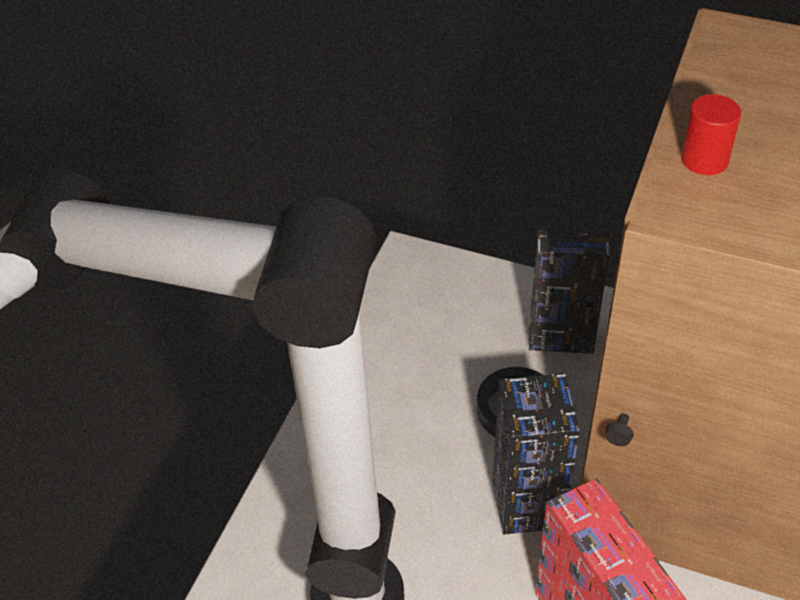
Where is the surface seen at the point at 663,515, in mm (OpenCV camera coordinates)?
(281, 229, 1193)

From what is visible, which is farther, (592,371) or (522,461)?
(592,371)

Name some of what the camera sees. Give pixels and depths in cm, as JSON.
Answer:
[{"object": "box", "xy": [567, 290], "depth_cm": 137.9}]

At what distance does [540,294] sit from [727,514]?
1.203 feet

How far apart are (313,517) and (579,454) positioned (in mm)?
330

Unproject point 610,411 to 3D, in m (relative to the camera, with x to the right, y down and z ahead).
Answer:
(0.207, 0.109, 1.099)

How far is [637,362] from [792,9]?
8.434 ft

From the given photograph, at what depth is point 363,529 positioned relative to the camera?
3.517ft

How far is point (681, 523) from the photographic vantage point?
1191mm

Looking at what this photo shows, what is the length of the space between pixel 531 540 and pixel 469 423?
0.177 metres

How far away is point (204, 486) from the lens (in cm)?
221.9

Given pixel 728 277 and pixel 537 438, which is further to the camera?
pixel 537 438

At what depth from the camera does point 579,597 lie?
1110 mm

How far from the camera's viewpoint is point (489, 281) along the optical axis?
1.556 metres

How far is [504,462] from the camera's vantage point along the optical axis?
1.210m

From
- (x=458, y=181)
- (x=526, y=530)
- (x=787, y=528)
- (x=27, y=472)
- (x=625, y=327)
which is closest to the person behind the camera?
(x=625, y=327)

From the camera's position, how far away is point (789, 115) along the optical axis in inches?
39.99

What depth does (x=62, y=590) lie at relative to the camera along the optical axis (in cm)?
207.6
